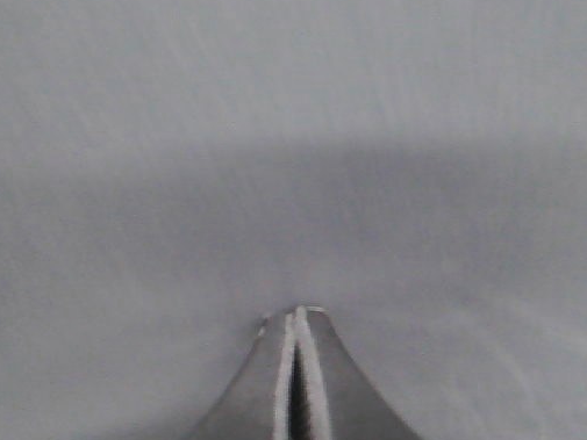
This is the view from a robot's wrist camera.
how far away is the surface at column 194, row 247 from the camera in this shot
Approximately 11.2 cm
how far away is the surface at column 1, row 175 from the camera in this shot
Approximately 10.2 cm
how far away is the surface at column 45, row 428 from the camera in this shot
Approximately 11.7 cm
how far away is the surface at column 163, row 228 from the camera in this shot
Approximately 10.9 cm
how far away is the surface at column 84, row 420 from the camera in this shot
Approximately 11.7 cm
how far away is the surface at column 374, row 81 from the camera in this shot
Approximately 10.5 cm
How much distance separates the camera from the surface at column 51, row 422?
Approximately 11.6 cm
